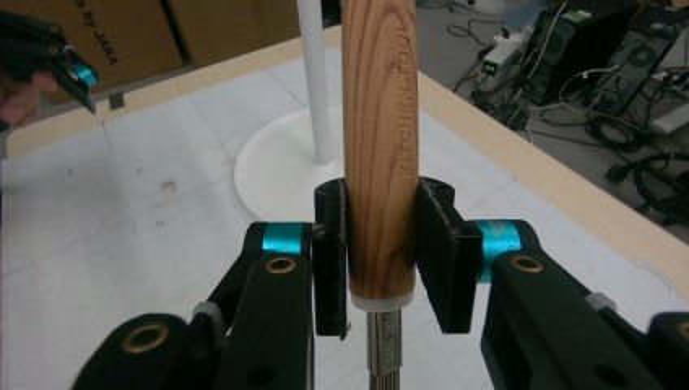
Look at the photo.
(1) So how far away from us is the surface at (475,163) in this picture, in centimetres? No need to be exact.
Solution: 42cm
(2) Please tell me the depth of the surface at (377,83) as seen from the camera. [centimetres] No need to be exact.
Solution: 9cm
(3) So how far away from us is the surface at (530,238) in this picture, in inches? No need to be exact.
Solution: 3in
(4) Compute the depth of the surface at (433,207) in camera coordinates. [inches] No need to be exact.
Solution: 3in
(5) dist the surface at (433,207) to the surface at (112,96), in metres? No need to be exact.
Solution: 0.64m
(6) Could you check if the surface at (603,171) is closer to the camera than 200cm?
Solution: Yes
